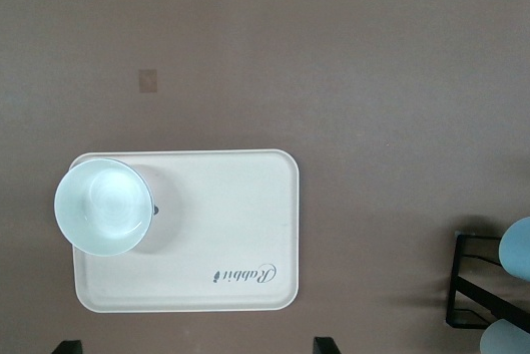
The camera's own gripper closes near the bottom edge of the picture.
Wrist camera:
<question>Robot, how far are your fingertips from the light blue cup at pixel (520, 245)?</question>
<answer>42.1 cm</answer>
